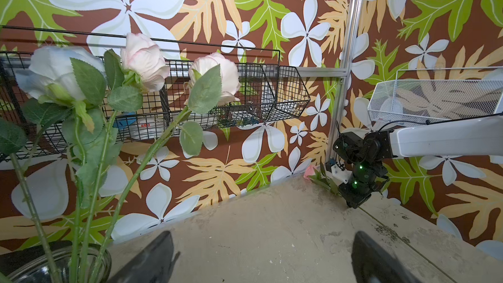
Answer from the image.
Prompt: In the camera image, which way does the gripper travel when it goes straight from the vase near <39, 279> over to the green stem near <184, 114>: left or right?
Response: right

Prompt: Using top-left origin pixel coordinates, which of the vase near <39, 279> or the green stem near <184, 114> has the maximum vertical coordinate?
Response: the vase

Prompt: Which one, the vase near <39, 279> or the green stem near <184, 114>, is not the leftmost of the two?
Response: the green stem

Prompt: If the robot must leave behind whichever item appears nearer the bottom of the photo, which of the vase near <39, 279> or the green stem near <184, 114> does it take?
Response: the green stem

